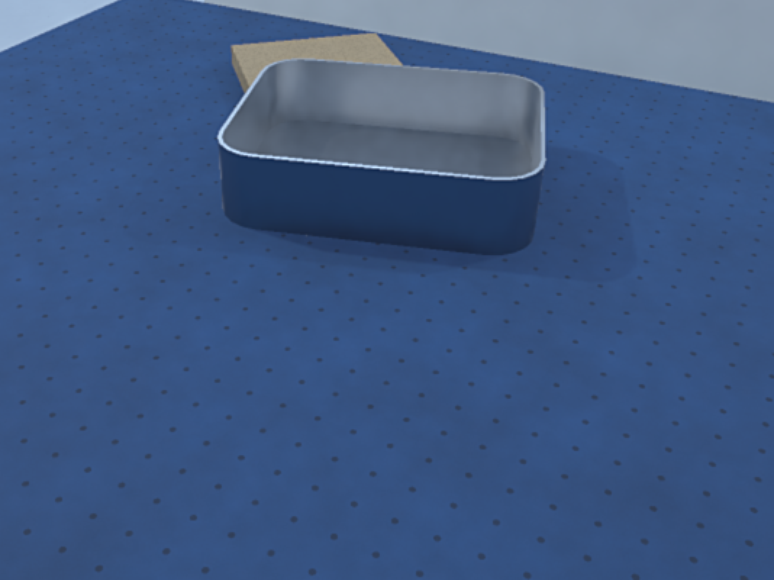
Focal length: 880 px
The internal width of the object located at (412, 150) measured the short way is 199 millimeters.
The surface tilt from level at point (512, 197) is 90 degrees.
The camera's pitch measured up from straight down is 54 degrees.
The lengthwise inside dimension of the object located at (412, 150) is 251 millimeters.
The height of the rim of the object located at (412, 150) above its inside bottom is 63 millimeters.
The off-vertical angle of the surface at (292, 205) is 0 degrees.
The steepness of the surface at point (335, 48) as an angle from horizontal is 0 degrees.
